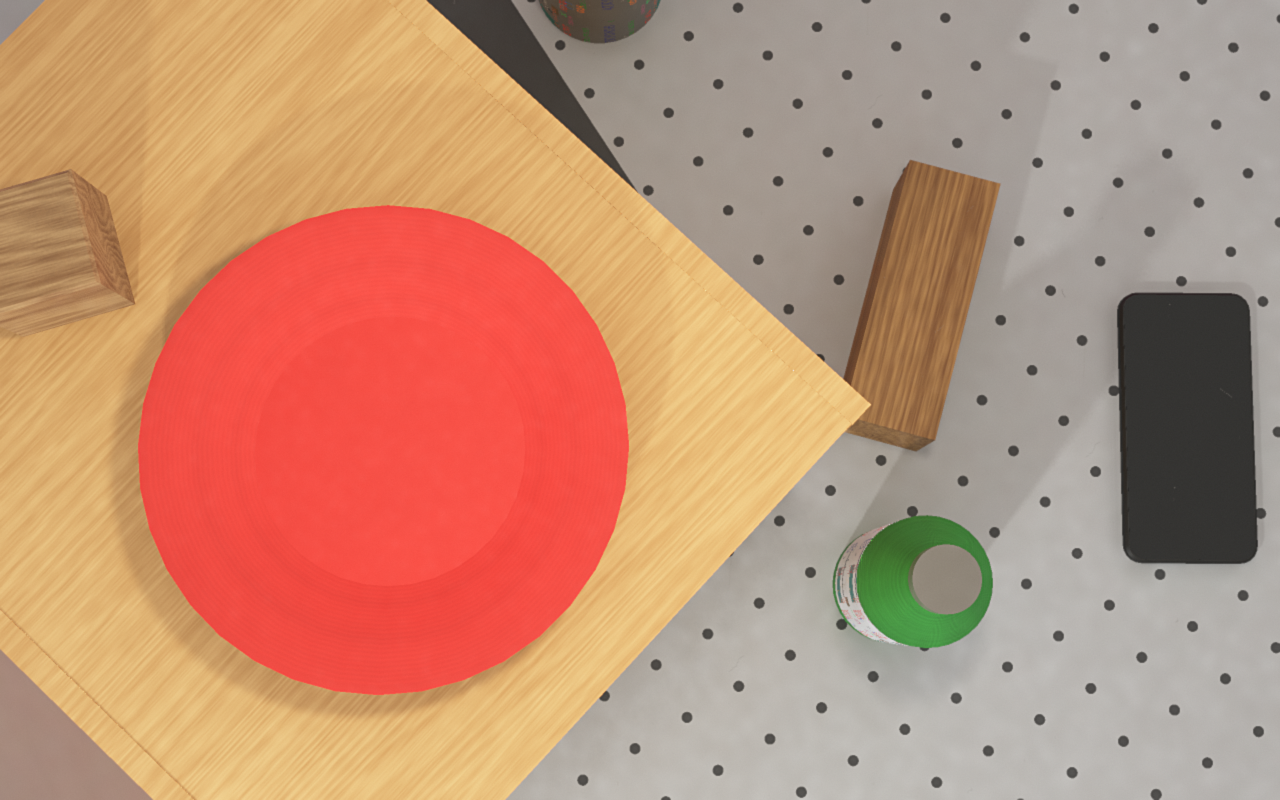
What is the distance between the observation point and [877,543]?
2.619ft

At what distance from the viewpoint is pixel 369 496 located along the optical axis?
0.604 m

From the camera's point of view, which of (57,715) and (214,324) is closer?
(214,324)

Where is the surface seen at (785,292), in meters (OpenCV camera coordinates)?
(0.080, -0.059, 0.944)

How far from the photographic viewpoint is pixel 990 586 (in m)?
0.795

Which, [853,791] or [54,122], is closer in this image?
[54,122]

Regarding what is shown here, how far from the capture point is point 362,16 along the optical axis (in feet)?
2.064

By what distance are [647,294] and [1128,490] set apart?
409 millimetres

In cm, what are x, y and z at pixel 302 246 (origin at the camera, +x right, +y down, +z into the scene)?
(-11.8, -5.4, 60.1)

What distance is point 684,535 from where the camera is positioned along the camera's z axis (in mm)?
606

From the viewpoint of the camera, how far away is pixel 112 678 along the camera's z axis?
60.1 centimetres

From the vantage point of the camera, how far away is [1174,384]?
92.9 centimetres

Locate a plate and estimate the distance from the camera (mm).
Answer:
[383, 450], 606 mm

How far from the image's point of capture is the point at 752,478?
608 millimetres

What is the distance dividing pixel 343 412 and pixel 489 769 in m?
0.134

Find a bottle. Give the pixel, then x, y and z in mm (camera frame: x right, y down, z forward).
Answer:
(914, 582), at (118, 79, 745)

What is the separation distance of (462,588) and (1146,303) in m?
0.490

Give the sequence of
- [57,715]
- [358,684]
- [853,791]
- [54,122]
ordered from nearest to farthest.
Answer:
[358,684]
[54,122]
[853,791]
[57,715]

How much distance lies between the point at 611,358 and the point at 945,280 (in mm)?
334
